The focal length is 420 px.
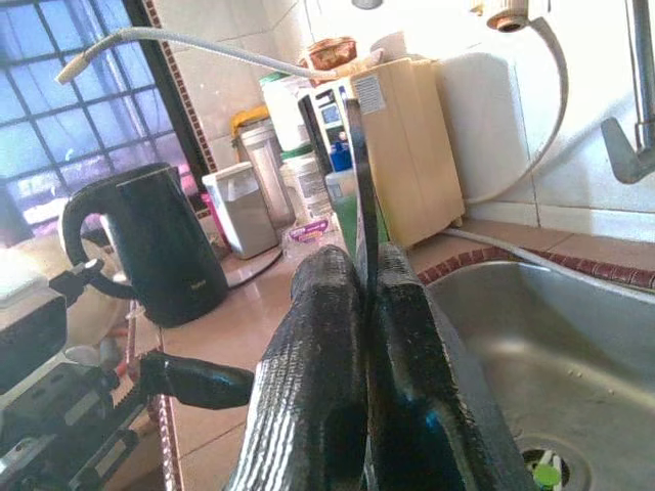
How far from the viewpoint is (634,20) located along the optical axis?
0.38 meters

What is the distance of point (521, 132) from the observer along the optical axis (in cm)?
56.9

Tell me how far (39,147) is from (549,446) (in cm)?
127.9

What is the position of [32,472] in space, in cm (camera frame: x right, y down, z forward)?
(-13.1, 10.1, 18.1)

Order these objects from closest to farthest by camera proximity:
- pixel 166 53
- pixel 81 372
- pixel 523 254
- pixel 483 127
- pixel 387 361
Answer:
pixel 387 361 → pixel 81 372 → pixel 523 254 → pixel 483 127 → pixel 166 53

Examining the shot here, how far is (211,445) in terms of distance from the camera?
1.308ft

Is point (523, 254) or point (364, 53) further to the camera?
point (364, 53)

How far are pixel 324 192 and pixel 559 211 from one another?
46.6 cm

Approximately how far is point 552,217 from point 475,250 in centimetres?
11.3

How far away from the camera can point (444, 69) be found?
652 mm

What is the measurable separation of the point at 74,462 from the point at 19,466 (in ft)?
0.08

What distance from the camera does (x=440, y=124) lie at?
642mm

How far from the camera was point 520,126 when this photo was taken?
1.860ft

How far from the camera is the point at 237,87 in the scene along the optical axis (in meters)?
1.10

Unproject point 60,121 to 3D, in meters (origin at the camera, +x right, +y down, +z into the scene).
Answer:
(-0.713, -0.322, 1.087)

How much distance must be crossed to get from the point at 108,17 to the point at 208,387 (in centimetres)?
117.6

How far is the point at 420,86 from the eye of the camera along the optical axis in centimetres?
61.7

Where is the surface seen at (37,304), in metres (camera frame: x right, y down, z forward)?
(-0.134, 0.028, 0.188)

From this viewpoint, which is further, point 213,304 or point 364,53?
point 364,53

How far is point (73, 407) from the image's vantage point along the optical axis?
20.0 centimetres

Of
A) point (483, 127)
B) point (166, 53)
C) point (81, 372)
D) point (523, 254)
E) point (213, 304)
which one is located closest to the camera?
point (81, 372)

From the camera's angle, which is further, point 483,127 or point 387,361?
point 483,127

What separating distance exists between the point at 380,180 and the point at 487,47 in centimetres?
23.3
